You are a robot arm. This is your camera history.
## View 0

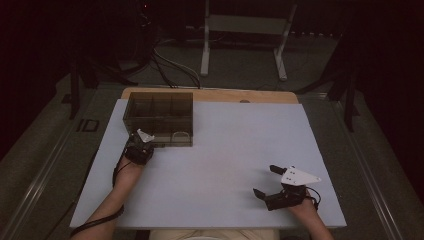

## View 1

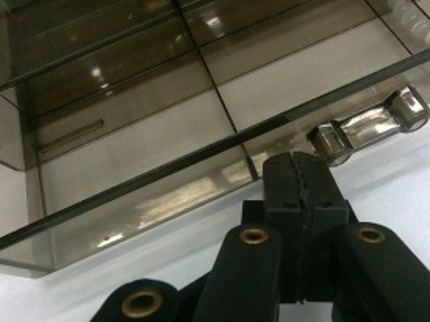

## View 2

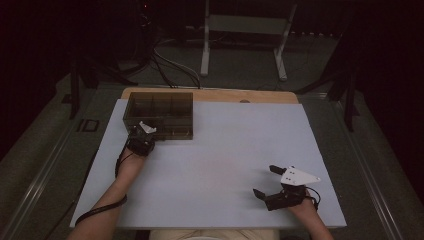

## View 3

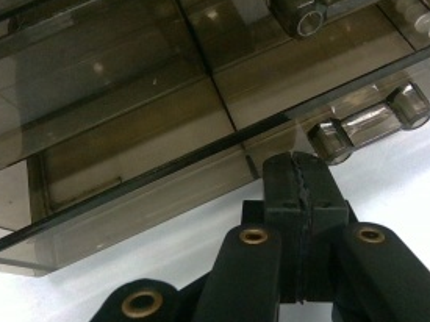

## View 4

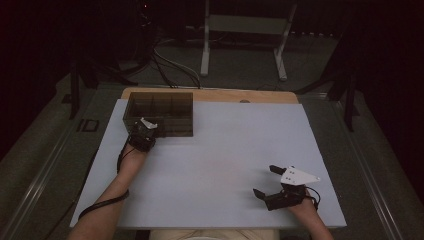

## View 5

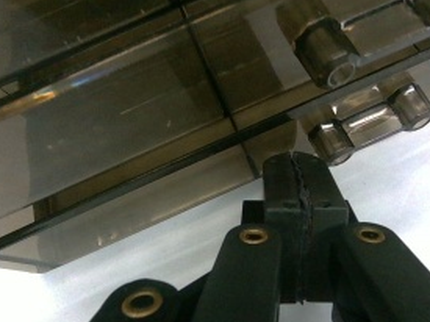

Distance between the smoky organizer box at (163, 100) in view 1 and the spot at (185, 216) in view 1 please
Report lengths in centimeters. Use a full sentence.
The distance from the smoky organizer box at (163, 100) in view 1 to the spot at (185, 216) in view 1 is 5.0 cm.
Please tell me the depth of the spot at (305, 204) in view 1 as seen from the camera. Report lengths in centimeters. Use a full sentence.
The spot at (305, 204) in view 1 is at a depth of 7.2 cm.
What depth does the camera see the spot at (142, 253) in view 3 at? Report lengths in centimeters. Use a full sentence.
From where the picture was taken, the spot at (142, 253) in view 3 is about 11.6 cm away.
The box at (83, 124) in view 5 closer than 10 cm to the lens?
yes
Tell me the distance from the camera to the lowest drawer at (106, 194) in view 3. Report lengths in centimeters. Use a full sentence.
The estimated depth of the lowest drawer at (106, 194) in view 3 from the camera is 8.3 cm.
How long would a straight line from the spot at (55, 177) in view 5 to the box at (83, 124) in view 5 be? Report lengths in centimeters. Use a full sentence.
The straight-line distance between the spot at (55, 177) in view 5 and the box at (83, 124) in view 5 is 1.9 cm.
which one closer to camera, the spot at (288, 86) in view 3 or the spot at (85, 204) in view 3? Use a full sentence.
Looking at the spot at (288, 86) in view 3 and the spot at (85, 204) in view 3, the camera sits closer to the spot at (85, 204) in view 3.
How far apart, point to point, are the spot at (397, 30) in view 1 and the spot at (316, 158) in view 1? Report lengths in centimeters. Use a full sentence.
The 3D distance between the spot at (397, 30) in view 1 and the spot at (316, 158) in view 1 comes to 7.8 cm.
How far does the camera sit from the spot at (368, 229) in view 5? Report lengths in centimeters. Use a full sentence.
The distance between the camera and the spot at (368, 229) in view 5 comes out to 6.5 cm.
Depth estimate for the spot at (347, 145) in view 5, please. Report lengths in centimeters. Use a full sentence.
From where the picture was taken, the spot at (347, 145) in view 5 is about 8.4 cm away.
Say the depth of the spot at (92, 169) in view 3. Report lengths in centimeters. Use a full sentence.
The spot at (92, 169) in view 3 appears at a camera distance of 13.0 cm.
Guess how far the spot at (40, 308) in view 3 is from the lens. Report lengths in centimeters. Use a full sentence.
The range from the camera to the spot at (40, 308) in view 3 is 11.9 cm.
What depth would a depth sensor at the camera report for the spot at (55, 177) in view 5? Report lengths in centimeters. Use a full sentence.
The scene depth at the spot at (55, 177) in view 5 is 8.4 cm.
